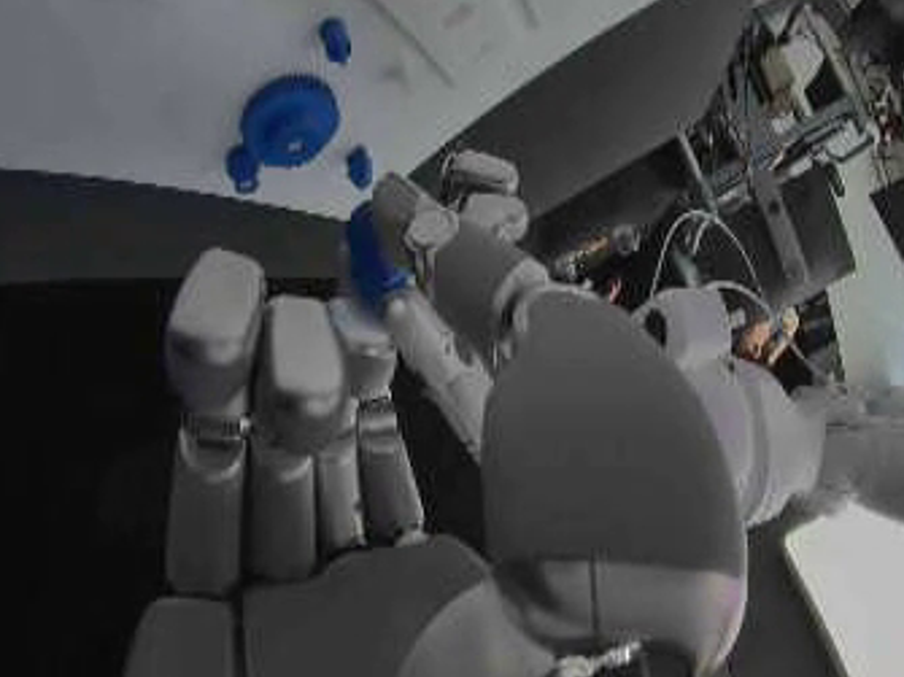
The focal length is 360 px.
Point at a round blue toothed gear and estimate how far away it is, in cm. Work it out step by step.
Location: (290, 117)
Endpoints: (290, 76), (290, 165)
Apparent size = 165 − 76 = 89 px
Actual size ≈ 4.6 cm
Depth = focal length × actual size / apparent size = 360 × 4.6 / 89 = 18.6 cm
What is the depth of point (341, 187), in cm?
30.9
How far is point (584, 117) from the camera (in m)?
0.371
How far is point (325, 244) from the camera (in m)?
0.409
